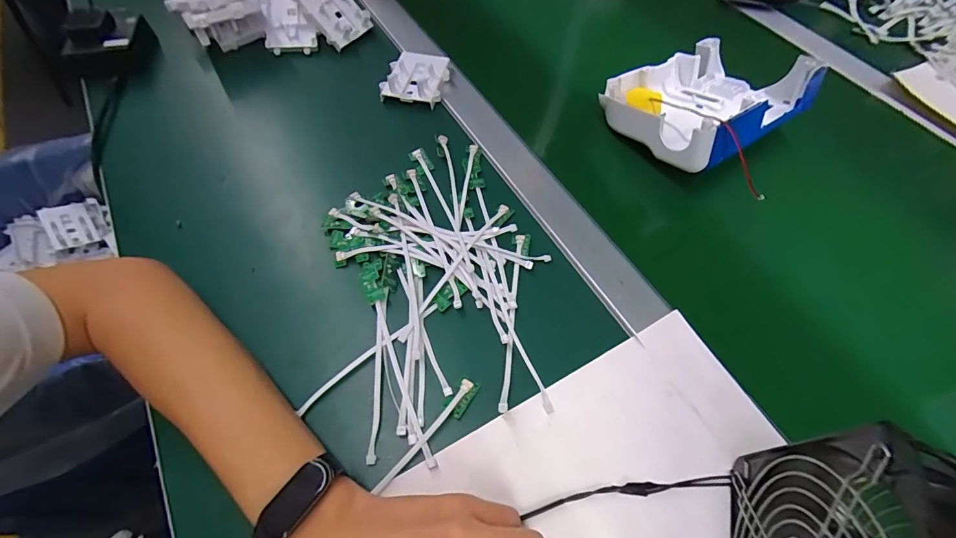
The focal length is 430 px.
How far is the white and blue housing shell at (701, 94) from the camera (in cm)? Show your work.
Edge pixels: (623, 136), (810, 56)
Actual size: about 21.4 cm
Size in pixels = sqrt((810 - 623)^2 + (136 - 56)^2) = 203 px
Depth = focal length * actual size / size in pixels = 430 * 21.4 / 203 = 45.3 cm
